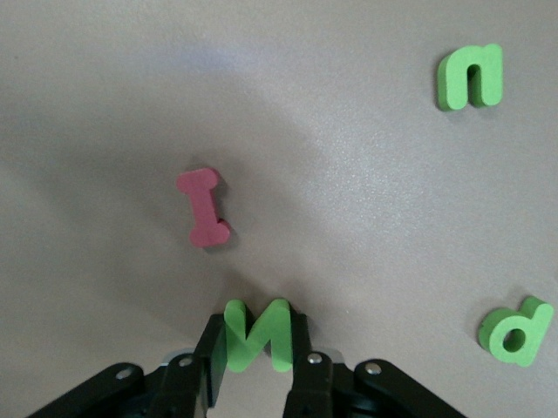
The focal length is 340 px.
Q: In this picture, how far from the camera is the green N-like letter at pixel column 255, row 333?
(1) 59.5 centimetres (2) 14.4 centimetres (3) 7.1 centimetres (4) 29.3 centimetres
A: 2
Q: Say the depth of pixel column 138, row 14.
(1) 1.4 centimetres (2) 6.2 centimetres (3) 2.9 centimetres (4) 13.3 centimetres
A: 4
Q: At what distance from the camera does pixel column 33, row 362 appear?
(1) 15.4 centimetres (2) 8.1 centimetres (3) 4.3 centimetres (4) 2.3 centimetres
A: 1
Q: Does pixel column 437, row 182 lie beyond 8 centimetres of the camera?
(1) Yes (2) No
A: 1
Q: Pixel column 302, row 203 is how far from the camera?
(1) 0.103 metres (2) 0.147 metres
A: 2
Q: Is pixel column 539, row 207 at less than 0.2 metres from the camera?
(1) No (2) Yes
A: 2
